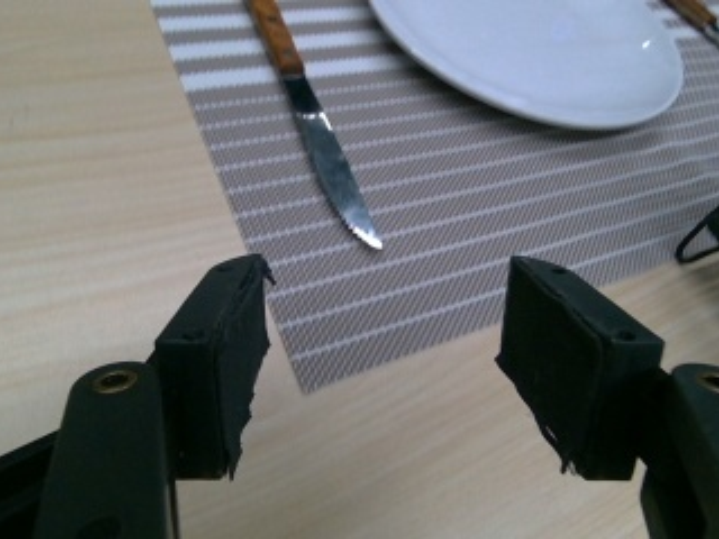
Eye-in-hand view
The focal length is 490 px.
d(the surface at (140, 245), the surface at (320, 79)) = 128 mm
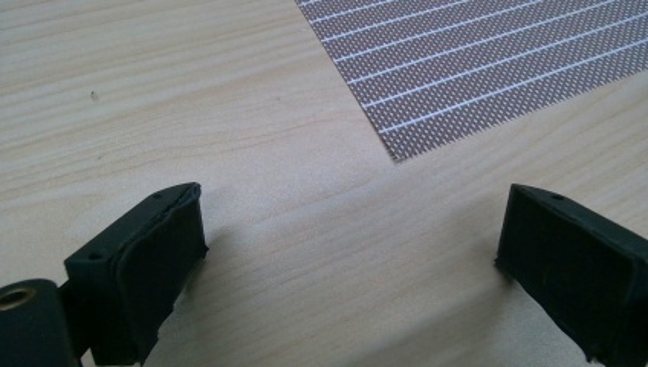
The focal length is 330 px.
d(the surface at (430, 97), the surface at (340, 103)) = 34 mm
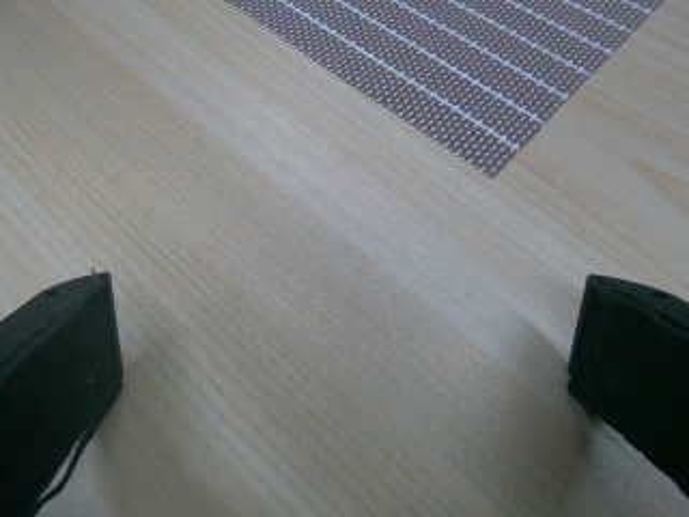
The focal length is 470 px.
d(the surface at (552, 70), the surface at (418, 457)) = 116 mm
